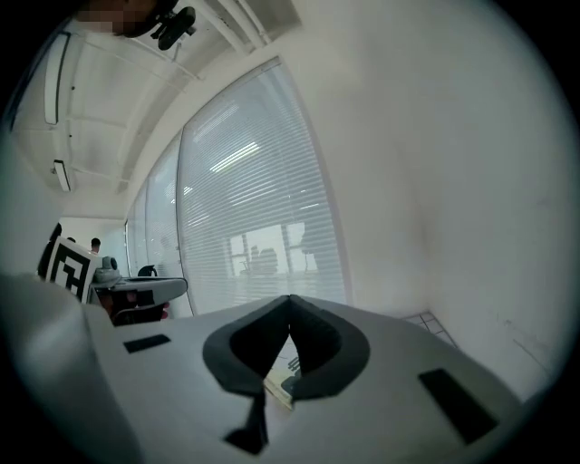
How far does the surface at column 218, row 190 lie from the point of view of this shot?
~668 mm.
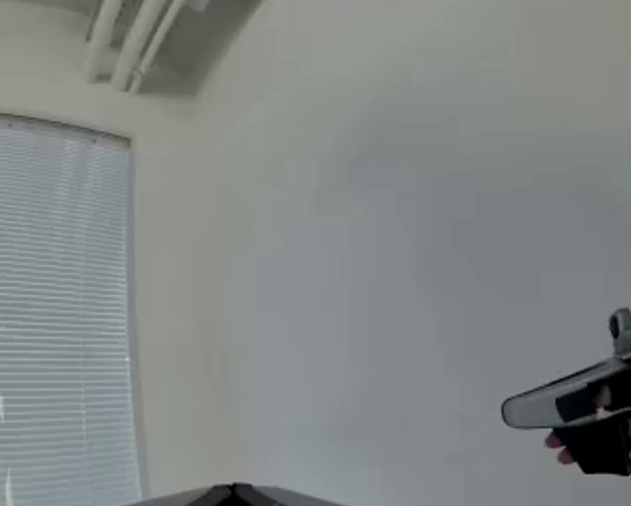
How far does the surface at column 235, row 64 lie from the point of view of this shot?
~1342 mm.
